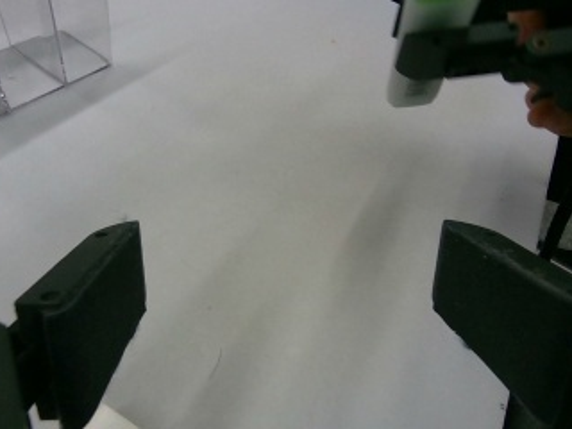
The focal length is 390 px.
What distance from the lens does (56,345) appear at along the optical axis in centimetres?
6.0

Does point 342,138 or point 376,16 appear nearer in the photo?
point 342,138

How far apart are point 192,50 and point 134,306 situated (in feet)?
0.905

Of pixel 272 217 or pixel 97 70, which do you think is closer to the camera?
pixel 272 217

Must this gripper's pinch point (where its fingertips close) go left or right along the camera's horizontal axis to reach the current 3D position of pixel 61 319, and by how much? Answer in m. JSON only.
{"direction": "left", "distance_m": 0.038}

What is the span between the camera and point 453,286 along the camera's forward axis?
94 millimetres

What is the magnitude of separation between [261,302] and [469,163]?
0.215 meters

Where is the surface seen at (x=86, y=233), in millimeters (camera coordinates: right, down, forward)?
(-102, 10, 192)

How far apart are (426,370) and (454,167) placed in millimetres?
170

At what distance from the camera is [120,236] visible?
8.6 cm

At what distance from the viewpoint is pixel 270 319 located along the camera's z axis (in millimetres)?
191

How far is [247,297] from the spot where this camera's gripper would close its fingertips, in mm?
91

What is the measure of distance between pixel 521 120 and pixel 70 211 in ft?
1.286

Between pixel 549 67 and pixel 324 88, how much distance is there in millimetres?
197

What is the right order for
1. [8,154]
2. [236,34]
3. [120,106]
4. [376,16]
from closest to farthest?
1. [8,154]
2. [120,106]
3. [236,34]
4. [376,16]

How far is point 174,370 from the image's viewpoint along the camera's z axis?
0.165 m

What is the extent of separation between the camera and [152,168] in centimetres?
22.8

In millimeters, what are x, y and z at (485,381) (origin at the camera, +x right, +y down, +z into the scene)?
(100, 85, 202)

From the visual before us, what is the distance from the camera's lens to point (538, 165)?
0.339 meters

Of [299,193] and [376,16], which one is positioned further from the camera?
[376,16]

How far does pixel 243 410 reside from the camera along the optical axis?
0.163 metres

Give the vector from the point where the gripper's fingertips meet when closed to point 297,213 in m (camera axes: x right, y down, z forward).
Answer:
(0.005, -0.008, 0.124)

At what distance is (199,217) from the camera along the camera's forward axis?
217mm

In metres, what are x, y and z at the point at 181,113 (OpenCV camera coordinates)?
(-0.073, -0.070, 0.264)

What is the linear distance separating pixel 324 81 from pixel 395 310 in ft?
0.678

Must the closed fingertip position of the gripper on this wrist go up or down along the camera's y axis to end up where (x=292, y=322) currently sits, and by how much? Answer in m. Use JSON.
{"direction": "down", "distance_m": 0.046}

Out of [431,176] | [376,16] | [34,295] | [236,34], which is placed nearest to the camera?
[34,295]
